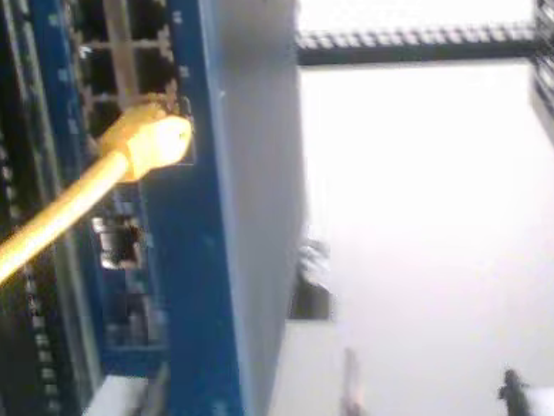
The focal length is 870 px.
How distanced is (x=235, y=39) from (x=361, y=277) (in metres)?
2.253

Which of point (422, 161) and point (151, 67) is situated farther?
point (422, 161)

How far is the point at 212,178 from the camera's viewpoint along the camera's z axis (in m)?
0.232

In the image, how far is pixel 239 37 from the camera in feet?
0.846

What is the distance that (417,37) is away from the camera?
3.118 feet

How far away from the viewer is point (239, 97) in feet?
0.837

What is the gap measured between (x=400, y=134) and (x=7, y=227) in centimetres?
207.2

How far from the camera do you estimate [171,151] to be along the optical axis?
21.5cm

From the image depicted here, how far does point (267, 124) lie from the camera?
31.3 cm

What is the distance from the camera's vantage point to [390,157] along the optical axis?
228.1cm

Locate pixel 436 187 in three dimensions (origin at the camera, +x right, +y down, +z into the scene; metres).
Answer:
(0.433, -0.056, 2.334)

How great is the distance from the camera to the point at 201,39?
217 mm

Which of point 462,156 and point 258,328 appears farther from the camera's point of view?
point 462,156

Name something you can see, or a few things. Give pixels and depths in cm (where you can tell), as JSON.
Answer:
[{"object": "cable", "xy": [33, 222]}, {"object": "switch", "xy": [224, 147], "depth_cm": 23.2}]

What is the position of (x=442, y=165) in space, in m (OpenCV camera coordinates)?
(0.442, -0.113, 2.296)

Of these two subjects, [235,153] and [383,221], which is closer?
[235,153]

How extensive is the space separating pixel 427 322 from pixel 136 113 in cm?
243.0
